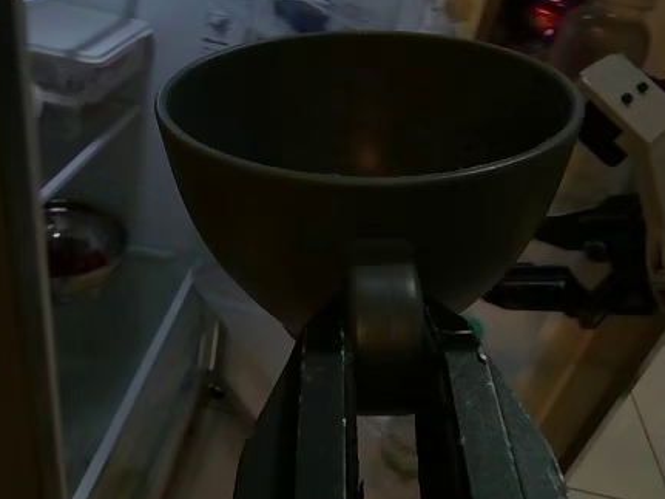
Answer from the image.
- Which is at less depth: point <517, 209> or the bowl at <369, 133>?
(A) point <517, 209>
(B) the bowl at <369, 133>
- (A) point <517, 209>
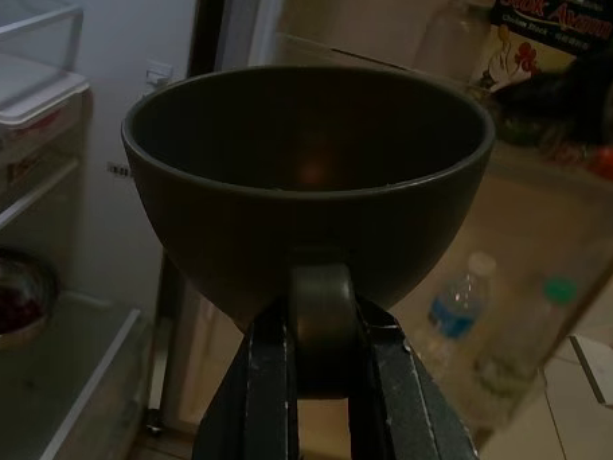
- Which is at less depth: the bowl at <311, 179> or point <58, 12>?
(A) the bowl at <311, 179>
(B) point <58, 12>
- (A) the bowl at <311, 179>
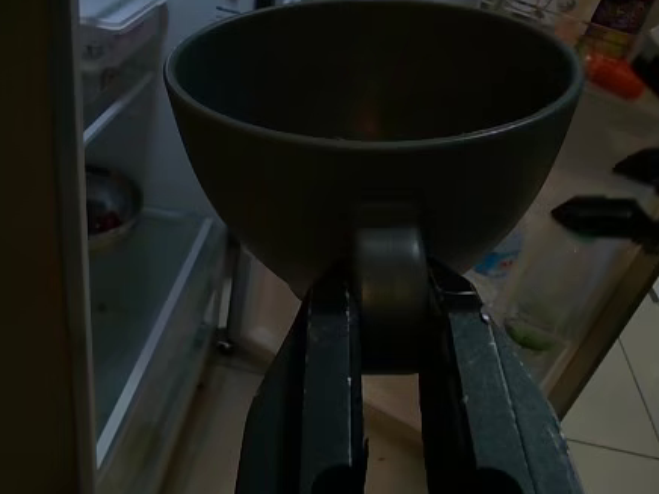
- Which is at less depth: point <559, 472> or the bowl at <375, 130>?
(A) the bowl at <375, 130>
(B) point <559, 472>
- (B) point <559, 472>
